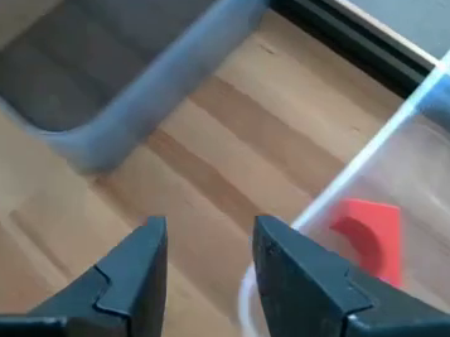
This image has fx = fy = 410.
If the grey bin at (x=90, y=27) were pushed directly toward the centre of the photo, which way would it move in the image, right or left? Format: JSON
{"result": "right"}
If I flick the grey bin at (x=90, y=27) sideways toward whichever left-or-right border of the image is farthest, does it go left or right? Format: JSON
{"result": "right"}
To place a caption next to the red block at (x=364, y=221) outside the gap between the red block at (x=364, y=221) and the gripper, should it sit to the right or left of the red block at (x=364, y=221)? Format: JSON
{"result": "right"}
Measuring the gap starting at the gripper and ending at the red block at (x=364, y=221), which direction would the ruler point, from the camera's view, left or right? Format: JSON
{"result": "right"}
